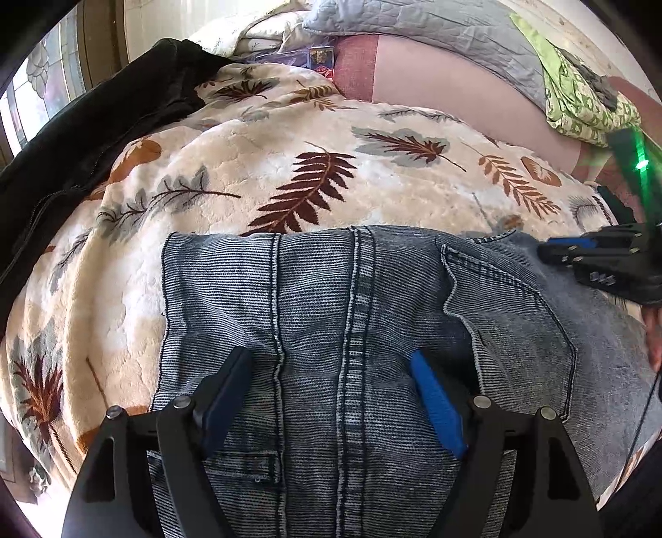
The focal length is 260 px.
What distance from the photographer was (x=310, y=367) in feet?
0.349

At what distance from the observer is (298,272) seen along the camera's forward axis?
115 millimetres

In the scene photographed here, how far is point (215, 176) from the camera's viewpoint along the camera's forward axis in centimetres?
19.8

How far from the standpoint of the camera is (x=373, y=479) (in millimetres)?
80

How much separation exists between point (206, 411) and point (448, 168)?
33.3cm

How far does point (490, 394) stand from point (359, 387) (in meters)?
0.058

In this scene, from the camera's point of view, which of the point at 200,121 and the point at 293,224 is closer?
the point at 293,224

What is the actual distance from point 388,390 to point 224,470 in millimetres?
79

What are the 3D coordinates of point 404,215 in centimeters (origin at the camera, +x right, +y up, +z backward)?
(6.4, 5.9, -20.6)

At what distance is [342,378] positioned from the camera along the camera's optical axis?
0.102 meters

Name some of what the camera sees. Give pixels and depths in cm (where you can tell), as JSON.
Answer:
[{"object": "cream blanket", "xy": [269, 174], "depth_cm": 21.8}, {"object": "dark jacket", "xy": [95, 124]}, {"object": "pants", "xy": [352, 331], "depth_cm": 10.8}]

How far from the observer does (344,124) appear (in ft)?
1.046

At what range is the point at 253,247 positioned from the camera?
11.8 centimetres

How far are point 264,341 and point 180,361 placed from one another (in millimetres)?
47

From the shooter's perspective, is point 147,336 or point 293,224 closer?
point 147,336

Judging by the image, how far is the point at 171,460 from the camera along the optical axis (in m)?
0.043

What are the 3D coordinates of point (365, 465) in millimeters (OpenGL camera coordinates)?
(14, -73, -83)

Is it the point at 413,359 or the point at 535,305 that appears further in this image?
the point at 535,305
